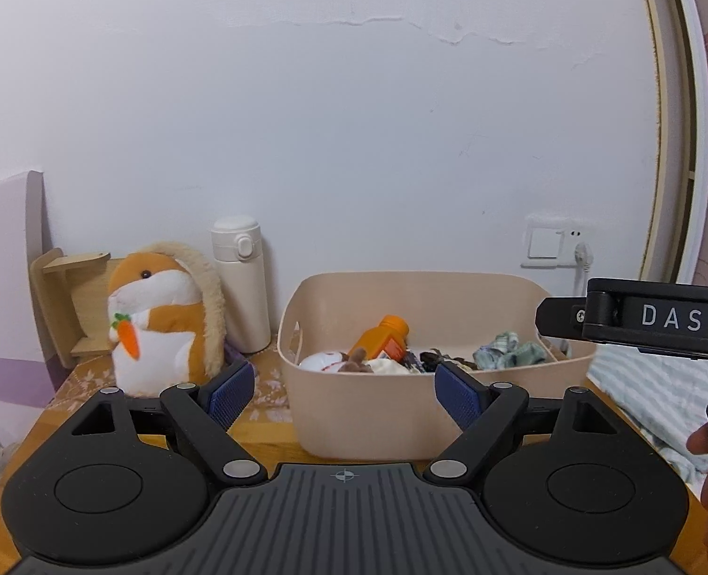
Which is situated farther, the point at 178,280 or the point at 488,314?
the point at 488,314

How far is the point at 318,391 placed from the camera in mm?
253

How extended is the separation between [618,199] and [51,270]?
0.992m

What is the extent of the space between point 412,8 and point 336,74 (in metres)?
0.157

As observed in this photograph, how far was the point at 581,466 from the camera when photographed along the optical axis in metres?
0.054

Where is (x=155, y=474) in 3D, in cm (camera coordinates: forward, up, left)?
(5.3, -3.7, 3.8)

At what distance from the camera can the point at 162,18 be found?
0.325 m

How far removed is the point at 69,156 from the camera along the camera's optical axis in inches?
14.61

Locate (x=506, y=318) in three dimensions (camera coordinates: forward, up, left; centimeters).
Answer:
(44.3, -4.2, -20.6)

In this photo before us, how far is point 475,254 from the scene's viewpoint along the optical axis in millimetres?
538

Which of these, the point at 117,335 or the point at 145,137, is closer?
the point at 117,335

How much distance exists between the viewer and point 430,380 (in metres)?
0.240

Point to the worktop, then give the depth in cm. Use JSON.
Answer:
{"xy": [271, 397], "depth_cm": 38.7}

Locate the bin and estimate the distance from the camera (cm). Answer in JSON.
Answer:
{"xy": [370, 421], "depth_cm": 26.3}

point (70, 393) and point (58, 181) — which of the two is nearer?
point (70, 393)

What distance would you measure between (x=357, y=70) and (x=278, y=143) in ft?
0.481

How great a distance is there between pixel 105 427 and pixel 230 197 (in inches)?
16.45

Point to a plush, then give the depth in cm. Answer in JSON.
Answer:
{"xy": [158, 323], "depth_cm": 31.6}

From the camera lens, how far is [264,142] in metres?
0.427

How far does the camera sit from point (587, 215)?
21.41 inches

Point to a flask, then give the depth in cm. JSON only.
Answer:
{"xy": [241, 283], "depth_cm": 42.5}
